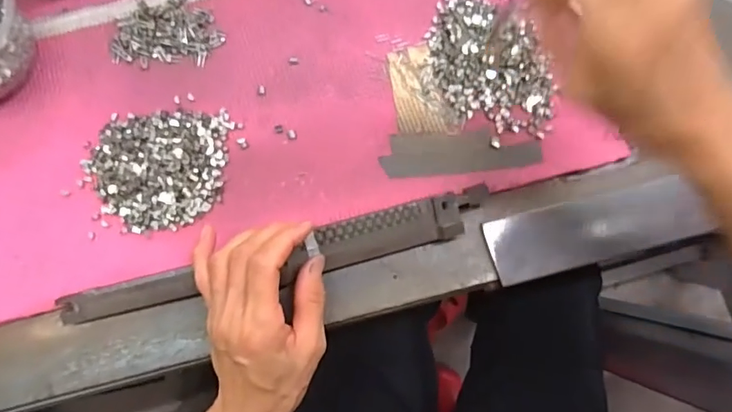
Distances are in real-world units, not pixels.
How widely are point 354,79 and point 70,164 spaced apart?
22.6cm

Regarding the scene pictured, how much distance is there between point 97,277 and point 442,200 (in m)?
0.255

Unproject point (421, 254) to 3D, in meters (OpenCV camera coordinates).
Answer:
(0.043, 0.036, 0.370)

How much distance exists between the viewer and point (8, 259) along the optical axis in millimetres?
352

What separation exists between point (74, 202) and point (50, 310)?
3.08 inches

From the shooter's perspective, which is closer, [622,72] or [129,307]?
[622,72]

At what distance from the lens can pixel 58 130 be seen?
379 mm

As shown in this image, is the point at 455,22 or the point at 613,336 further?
the point at 613,336

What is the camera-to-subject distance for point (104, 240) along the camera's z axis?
356 mm

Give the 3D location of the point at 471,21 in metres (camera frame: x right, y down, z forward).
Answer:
(0.085, -0.149, 0.397)

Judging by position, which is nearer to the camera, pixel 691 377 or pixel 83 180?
pixel 83 180

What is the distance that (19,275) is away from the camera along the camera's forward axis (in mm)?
348

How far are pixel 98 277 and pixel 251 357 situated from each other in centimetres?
14.0

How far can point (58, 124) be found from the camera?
15.02 inches

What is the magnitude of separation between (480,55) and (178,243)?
0.894 feet

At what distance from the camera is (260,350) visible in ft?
0.963

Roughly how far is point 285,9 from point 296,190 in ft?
0.512

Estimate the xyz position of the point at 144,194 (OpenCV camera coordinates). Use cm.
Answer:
(-16.2, -0.8, 35.9)

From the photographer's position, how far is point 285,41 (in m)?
0.401

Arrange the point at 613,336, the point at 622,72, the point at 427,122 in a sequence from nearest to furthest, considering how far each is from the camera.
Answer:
the point at 622,72 < the point at 427,122 < the point at 613,336

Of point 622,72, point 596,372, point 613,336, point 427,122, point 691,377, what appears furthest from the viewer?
point 613,336

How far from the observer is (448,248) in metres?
0.372

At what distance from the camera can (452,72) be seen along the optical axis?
0.392 meters
